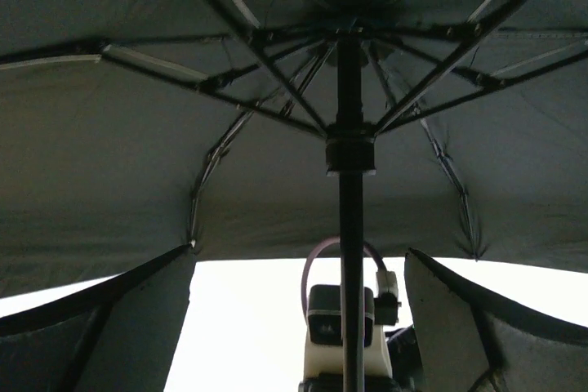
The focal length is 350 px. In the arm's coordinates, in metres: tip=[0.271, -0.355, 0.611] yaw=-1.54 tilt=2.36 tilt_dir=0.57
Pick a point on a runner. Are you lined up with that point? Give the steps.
Runner: pixel (349, 154)
Spot straight below the gripper: (299, 256)
Error right in the image ≈ -0.001 m
Error up in the image ≈ -0.001 m
Image right, in the arm's axes = (cos(yaw), sin(yaw)) = (cos(-1.54), sin(-1.54)) = (0.031, -1.000)
Image up, in the arm's axes = (-sin(yaw), cos(yaw)) = (1.000, 0.031)
Move = error right × image right + error up × image up = -0.001 × (0.031, -1.000) + (-0.001) × (1.000, 0.031) = (-0.001, 0.001) m
Target = tip + move = (0.271, -0.355) + (-0.001, 0.001) = (0.270, -0.354) m
Length of the move = √((-0.001)² + 0.001²) = 0.001 m
Lined up (within 0.02 m)? 0.001 < 0.02, so yes
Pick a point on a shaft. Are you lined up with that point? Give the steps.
Shaft: pixel (350, 246)
Spot straight below the gripper: (299, 256)
Error right in the image ≈ 0.018 m
Error up in the image ≈ 0.004 m
Image right, in the arm's axes = (cos(yaw), sin(yaw)) = (cos(-1.54), sin(-1.54)) = (0.031, -1.000)
Image up, in the arm's axes = (-sin(yaw), cos(yaw)) = (1.000, 0.031)
Move = error right × image right + error up × image up = 0.018 × (0.031, -1.000) + 0.004 × (1.000, 0.031) = (0.005, -0.018) m
Target = tip + move = (0.271, -0.355) + (0.005, -0.018) = (0.276, -0.373) m
Length of the move = √(0.005² + (-0.018)²) = 0.019 m
Lined up (within 0.02 m)? 0.019 < 0.02, so yes
